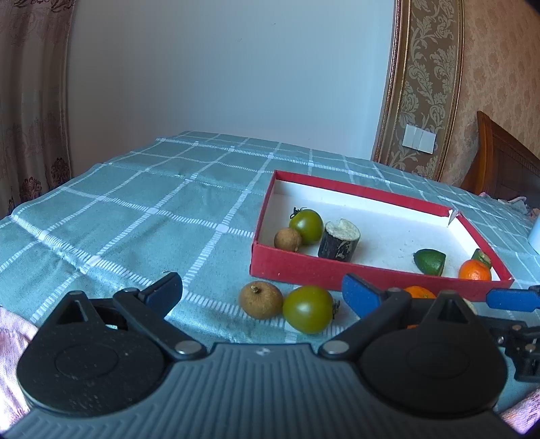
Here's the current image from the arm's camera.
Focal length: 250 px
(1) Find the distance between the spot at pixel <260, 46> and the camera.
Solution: 72.1 cm.
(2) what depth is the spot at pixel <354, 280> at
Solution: 12.3 cm.
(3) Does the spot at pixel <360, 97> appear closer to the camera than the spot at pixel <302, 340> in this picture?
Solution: No.
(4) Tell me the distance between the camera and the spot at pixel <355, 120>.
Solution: 84.0 cm.
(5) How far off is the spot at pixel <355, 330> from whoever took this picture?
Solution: 6.7 cm.
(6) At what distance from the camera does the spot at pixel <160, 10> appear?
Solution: 61.8 cm.
